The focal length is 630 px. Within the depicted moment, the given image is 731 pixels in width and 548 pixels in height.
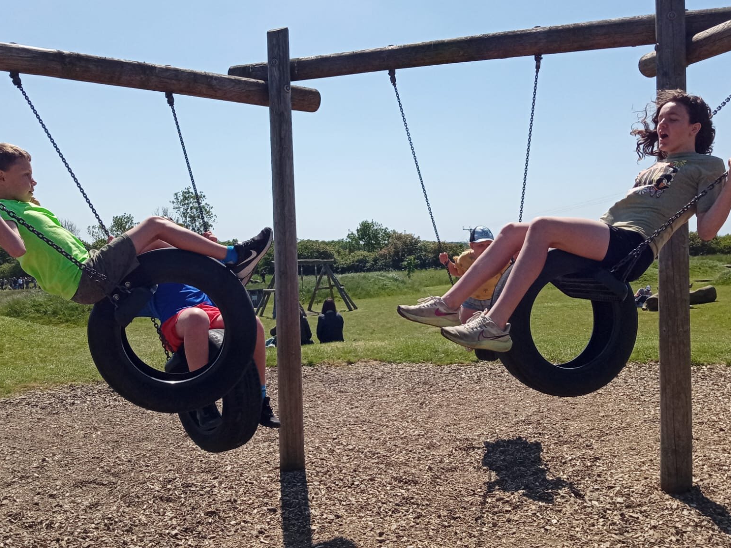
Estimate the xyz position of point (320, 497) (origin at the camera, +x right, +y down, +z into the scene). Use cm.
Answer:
(-36, 177, 502)

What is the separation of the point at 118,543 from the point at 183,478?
1.11m

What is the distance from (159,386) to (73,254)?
80 centimetres

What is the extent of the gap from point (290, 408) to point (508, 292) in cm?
285

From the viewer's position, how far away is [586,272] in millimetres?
3208

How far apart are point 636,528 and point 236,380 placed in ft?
10.1

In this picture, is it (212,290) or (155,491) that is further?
(155,491)

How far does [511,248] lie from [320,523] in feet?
8.56

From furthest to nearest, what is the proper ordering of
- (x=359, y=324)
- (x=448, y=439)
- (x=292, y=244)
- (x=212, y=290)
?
(x=359, y=324) → (x=448, y=439) → (x=292, y=244) → (x=212, y=290)

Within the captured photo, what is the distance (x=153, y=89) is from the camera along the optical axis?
4495 mm

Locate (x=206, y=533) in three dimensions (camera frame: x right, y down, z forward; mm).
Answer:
(-1135, 1852, 4468)

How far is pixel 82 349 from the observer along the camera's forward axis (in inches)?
545

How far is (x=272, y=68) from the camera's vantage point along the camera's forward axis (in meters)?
4.97

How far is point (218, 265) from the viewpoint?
315 cm

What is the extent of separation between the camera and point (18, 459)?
5989mm

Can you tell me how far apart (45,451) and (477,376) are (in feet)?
17.5

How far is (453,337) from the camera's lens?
9.66 feet

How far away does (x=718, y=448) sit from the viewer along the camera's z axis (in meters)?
5.73

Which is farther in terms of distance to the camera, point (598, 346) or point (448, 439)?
point (448, 439)

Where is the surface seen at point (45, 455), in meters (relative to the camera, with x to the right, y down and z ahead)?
(-3.15, 1.79, 6.11)

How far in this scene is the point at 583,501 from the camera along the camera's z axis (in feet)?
16.0

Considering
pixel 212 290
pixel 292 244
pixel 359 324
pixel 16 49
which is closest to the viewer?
pixel 212 290

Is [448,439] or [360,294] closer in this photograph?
[448,439]
